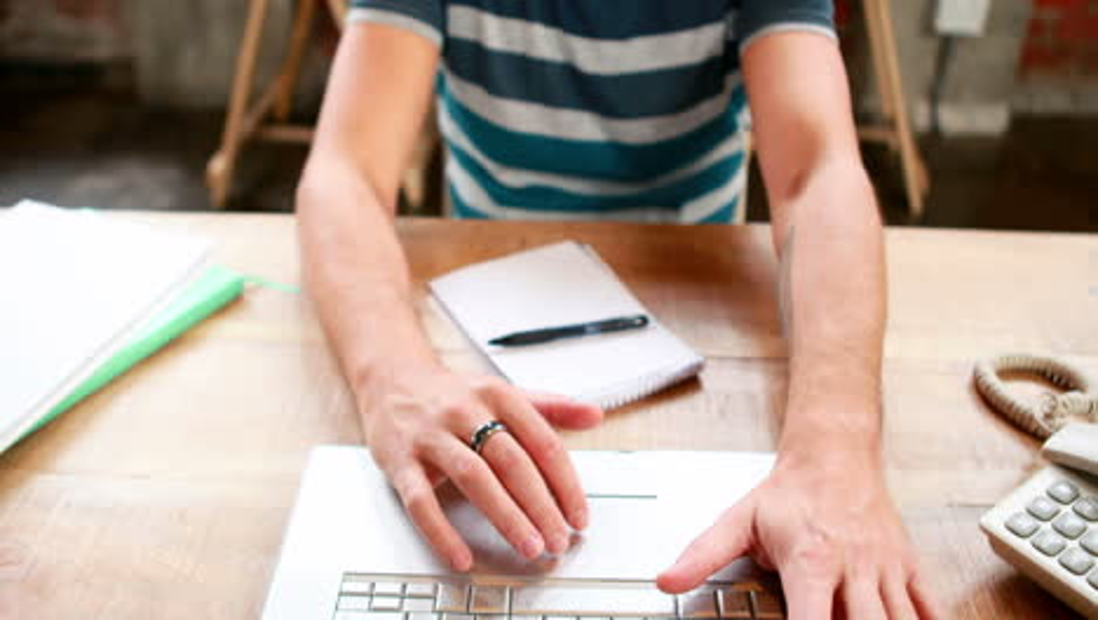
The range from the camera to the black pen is 1.24 metres.
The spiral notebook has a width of 0.13 metres.
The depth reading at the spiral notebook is 1.28 metres.
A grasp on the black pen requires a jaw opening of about 0.01 metres.
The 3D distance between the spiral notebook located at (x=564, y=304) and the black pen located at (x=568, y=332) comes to 0.05 metres.
